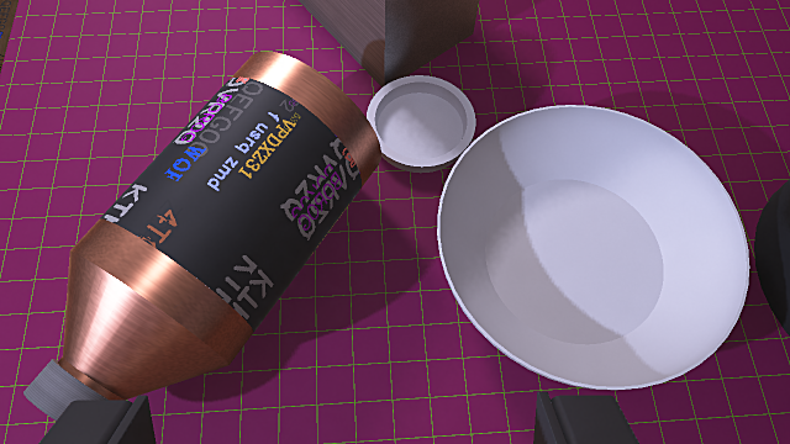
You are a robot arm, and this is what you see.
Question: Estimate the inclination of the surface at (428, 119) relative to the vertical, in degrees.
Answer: 90

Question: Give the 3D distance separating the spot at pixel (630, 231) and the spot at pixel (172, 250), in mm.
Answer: 190

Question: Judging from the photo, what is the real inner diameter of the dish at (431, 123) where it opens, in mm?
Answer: 43

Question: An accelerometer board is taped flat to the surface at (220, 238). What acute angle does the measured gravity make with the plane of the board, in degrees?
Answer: 59

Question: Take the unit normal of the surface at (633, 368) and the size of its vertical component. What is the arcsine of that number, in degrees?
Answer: 45

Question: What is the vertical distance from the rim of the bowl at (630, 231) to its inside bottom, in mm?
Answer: 26

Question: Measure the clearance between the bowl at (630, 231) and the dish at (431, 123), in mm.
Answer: 15

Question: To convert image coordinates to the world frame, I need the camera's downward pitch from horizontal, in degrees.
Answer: 65

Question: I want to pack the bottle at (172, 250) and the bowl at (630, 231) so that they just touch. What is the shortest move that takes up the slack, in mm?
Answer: 29

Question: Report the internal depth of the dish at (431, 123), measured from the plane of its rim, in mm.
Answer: 7

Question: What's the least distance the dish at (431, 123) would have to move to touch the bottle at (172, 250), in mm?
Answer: 14

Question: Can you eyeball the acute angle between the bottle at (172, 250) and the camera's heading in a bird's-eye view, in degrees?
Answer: 30

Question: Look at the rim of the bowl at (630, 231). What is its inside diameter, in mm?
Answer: 120

